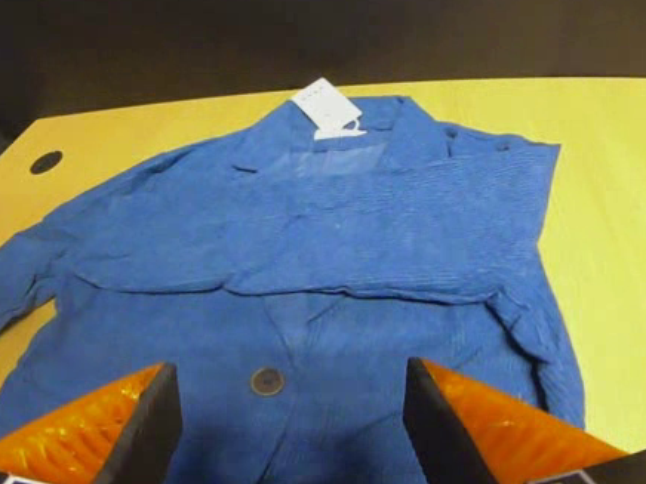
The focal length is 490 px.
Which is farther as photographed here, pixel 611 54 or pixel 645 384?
pixel 611 54

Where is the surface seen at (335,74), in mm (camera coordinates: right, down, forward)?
(20, -250, 593)

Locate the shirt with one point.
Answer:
(304, 298)

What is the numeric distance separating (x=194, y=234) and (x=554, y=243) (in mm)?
325

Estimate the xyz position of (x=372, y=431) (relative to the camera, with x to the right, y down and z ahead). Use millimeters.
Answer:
(33, 136, 279)

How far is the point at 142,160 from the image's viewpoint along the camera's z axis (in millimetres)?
561

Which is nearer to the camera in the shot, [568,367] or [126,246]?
[568,367]

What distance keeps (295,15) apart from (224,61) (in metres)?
0.128

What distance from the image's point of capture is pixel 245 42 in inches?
21.97

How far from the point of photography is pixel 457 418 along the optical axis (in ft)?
0.380

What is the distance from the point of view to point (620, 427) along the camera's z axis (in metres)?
0.241

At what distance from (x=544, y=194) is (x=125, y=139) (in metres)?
0.532

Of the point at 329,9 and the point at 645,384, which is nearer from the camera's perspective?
the point at 645,384

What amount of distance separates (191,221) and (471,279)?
27.1 centimetres

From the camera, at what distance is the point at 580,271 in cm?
33.7

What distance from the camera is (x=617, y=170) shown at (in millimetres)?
405

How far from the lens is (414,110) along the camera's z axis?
1.720 feet

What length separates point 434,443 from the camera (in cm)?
12.2
